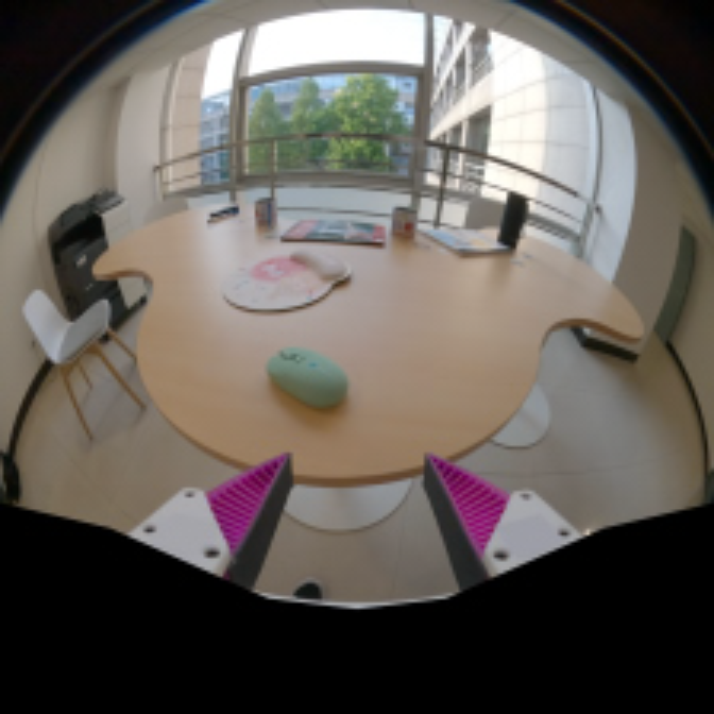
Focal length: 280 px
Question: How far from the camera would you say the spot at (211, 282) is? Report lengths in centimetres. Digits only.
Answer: 50.0

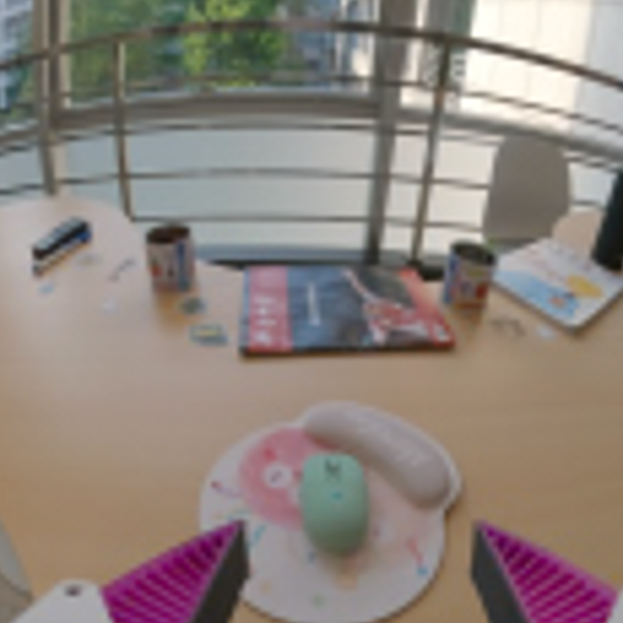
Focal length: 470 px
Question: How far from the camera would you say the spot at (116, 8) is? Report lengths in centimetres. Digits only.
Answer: 155.2

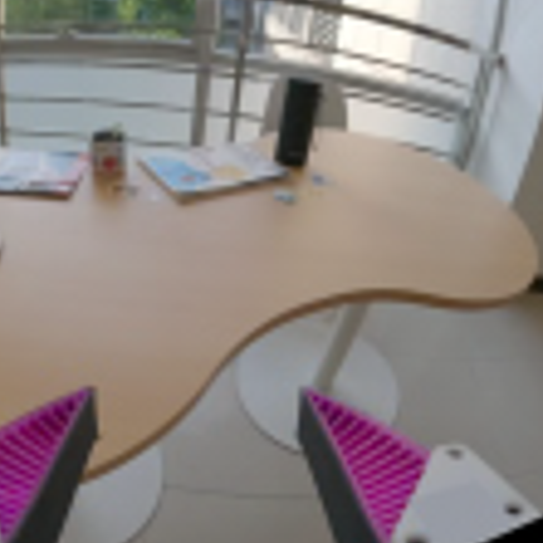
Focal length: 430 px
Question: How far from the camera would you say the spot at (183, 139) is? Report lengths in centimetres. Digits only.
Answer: 219.2

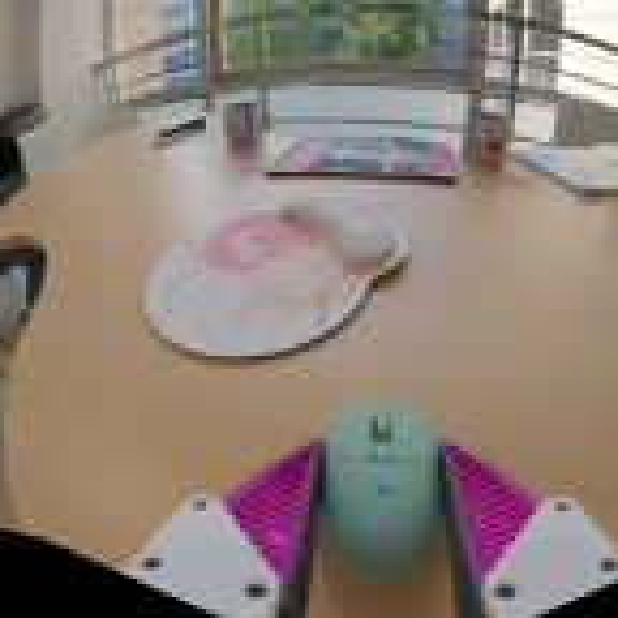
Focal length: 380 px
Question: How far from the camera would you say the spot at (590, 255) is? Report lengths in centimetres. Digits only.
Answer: 32.4

